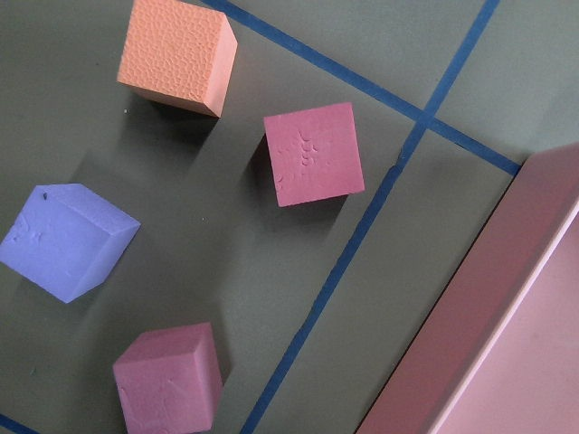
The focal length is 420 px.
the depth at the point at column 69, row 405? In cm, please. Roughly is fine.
36 centimetres

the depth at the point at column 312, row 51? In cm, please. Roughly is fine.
34 centimetres

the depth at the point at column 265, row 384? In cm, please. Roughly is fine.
36 centimetres

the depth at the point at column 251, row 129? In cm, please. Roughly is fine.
34 centimetres

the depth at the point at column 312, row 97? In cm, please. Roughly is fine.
34 centimetres

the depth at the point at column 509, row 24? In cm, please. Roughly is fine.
33 centimetres

